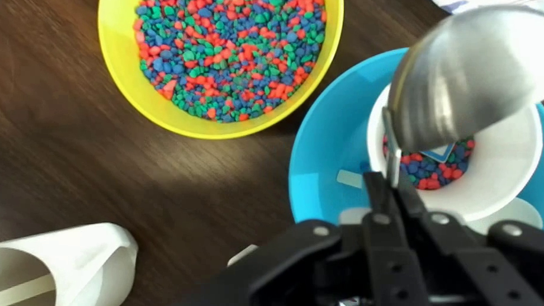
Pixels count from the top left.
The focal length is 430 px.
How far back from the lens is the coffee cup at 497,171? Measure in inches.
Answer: 9.5
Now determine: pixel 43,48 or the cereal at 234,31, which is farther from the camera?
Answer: pixel 43,48
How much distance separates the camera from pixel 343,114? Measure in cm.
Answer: 31.5
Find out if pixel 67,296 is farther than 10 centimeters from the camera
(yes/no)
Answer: Yes.
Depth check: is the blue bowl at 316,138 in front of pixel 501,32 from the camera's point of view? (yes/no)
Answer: No.
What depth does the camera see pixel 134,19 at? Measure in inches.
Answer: 13.6
